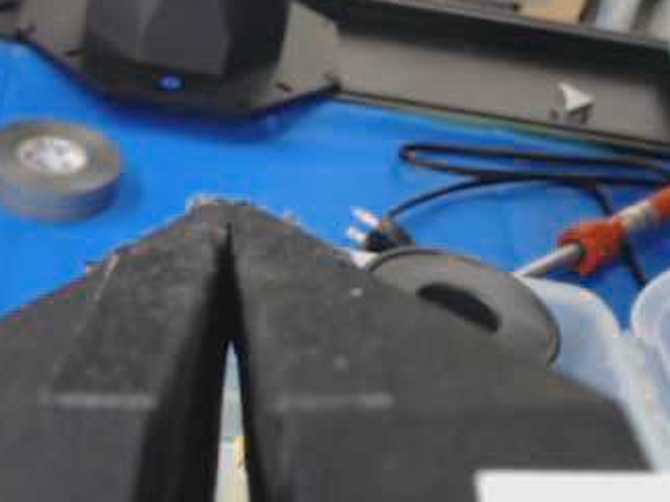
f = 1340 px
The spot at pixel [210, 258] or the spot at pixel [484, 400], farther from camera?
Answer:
spot at pixel [210, 258]
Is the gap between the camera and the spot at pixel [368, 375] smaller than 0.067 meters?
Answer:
No.
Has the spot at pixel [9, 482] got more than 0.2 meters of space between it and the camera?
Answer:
No.
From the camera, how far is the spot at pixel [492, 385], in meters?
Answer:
0.096
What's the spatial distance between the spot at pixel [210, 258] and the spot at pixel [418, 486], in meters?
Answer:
0.053
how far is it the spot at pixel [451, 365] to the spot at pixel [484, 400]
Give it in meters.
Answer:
0.008
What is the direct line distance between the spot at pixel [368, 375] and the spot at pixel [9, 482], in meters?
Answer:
0.028
